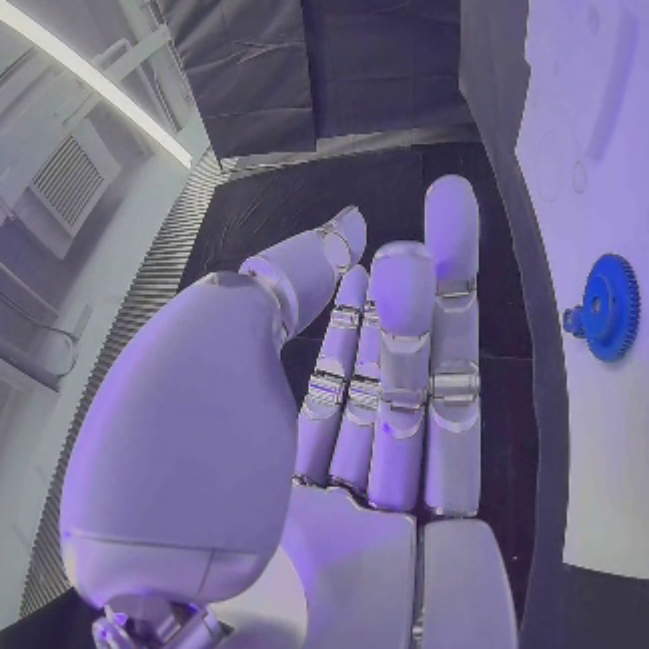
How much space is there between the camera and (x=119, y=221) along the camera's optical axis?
150.7 centimetres

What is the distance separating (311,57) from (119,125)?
5.355 ft

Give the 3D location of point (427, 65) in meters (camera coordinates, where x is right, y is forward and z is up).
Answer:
(0.445, 0.872, 0.810)

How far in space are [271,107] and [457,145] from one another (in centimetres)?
84.0

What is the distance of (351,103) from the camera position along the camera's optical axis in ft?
3.424

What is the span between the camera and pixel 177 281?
105.5 cm

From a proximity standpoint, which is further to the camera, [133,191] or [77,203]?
[133,191]

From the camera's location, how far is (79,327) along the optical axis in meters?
1.114

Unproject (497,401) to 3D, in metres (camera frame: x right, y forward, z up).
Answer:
(0.494, 0.686, -0.168)

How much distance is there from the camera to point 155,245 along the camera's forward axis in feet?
4.046

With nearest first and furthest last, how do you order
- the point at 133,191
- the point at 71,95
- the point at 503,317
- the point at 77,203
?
the point at 503,317 → the point at 71,95 → the point at 77,203 → the point at 133,191

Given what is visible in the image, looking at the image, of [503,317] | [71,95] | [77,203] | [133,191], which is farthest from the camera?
[133,191]

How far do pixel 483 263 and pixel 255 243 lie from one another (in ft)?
2.738

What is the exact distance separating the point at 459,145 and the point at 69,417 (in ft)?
6.841

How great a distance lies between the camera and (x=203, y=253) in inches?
42.90

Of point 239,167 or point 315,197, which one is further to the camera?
point 239,167

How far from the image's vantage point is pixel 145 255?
1223 mm

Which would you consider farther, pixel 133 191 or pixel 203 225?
pixel 133 191

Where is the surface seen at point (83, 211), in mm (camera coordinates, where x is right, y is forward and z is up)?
(-1591, 1284, 634)

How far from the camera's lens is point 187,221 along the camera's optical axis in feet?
4.087

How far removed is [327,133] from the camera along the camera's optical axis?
1167 millimetres

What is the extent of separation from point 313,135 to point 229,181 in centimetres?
49.8

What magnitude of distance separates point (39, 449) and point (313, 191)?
1739 mm
